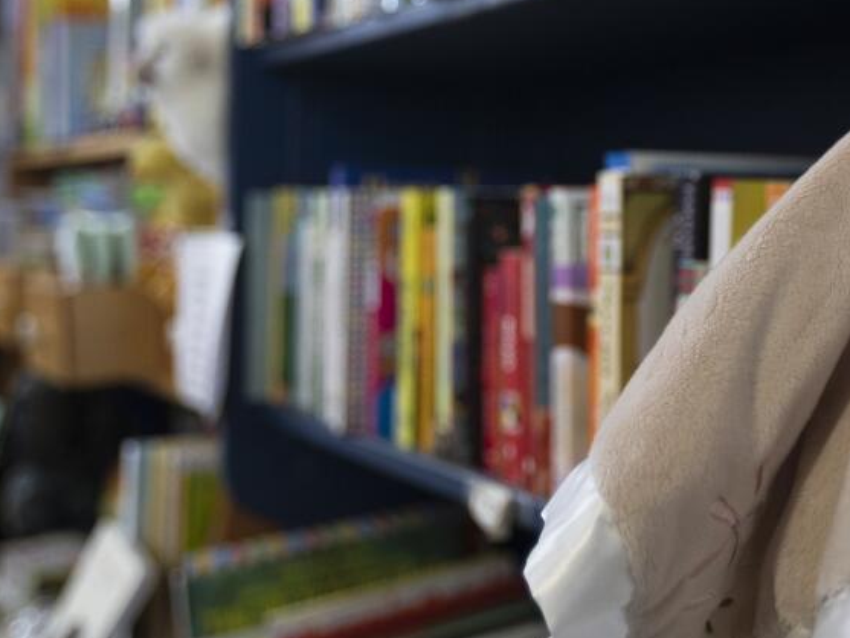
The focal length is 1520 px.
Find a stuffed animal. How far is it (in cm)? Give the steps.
Pixel: (188, 83)
Opposite edges: (176, 9), (212, 185)
Size in pixels = sqrt((212 - 176)^2 + (185 - 9)^2) = 180 px
Actual size ≈ 17.7 cm
Distance from the camera = focal length * actual size / size in pixels = 1520 * 17.7 / 180 = 149.5 cm
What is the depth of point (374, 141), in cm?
151.8
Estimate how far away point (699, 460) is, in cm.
65.9
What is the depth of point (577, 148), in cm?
146.8
